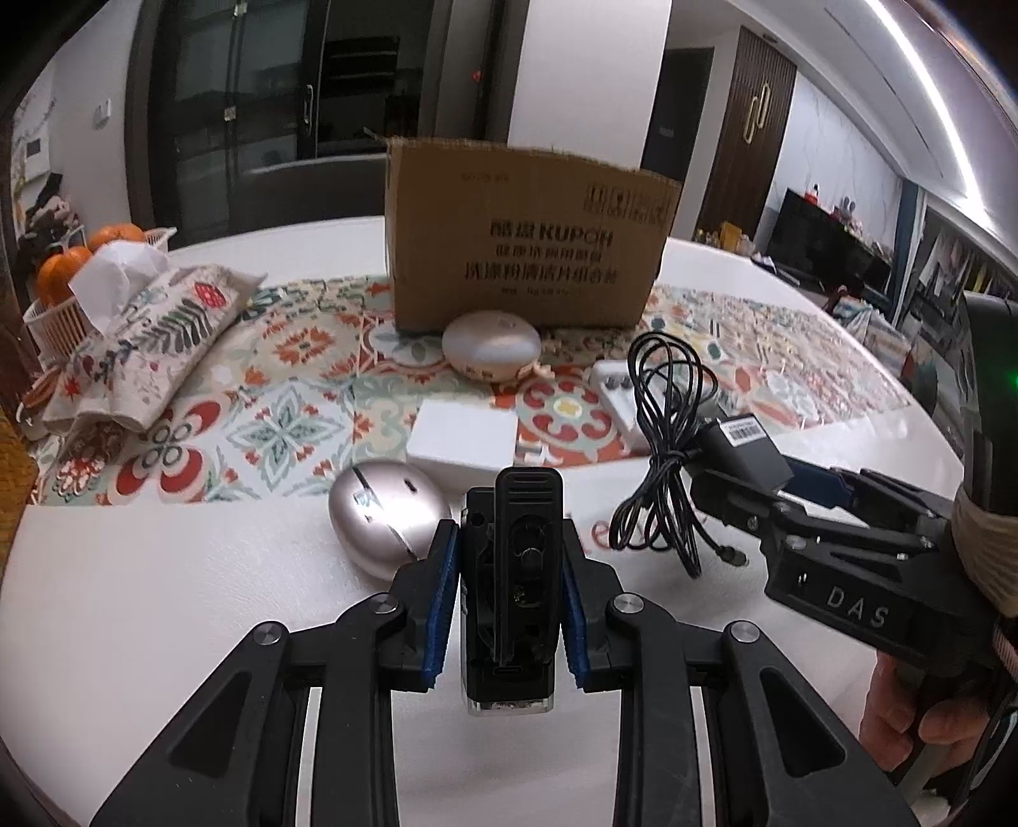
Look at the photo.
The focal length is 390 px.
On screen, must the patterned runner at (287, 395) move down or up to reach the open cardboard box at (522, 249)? up
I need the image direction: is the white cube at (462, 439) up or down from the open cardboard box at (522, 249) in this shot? down
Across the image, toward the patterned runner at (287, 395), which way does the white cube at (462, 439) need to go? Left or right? left
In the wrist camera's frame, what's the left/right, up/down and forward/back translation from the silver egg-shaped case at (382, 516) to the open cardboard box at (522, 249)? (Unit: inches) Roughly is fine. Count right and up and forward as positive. [2, 7, 5]
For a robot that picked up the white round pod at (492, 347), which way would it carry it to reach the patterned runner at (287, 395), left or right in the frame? left
